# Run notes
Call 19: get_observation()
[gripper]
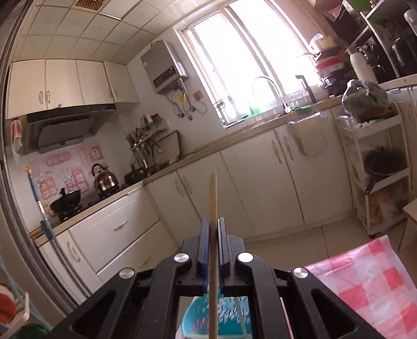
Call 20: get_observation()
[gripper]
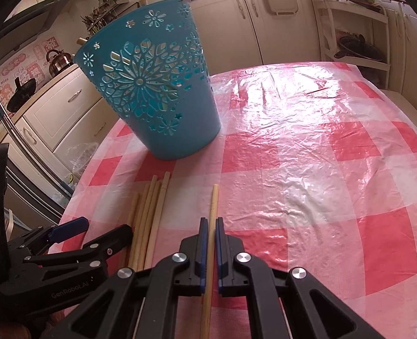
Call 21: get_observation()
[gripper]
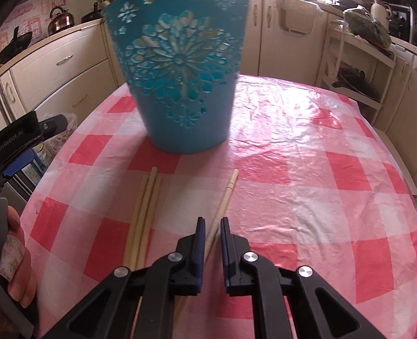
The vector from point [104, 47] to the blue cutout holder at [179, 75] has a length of 1458 mm.
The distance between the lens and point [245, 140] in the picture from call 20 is 185 mm.
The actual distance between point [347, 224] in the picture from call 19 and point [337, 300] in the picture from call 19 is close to 1227 mm.
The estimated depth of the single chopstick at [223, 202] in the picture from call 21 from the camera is 144 mm.
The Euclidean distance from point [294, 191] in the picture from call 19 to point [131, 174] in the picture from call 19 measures 1392 mm.
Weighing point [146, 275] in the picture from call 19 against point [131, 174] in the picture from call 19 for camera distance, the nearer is point [146, 275] in the picture from call 19.
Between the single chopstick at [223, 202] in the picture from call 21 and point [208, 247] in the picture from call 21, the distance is 41 mm.
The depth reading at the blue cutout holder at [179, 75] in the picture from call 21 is 115 mm.
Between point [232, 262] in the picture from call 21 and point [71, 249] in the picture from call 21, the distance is 146 mm.
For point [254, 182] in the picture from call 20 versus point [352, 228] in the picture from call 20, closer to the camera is point [352, 228] in the picture from call 20.
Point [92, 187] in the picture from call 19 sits 1521 mm from the camera.
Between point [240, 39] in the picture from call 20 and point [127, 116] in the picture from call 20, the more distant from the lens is point [240, 39] in the picture from call 20.
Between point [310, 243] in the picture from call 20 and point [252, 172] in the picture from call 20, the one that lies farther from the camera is point [252, 172] in the picture from call 20.
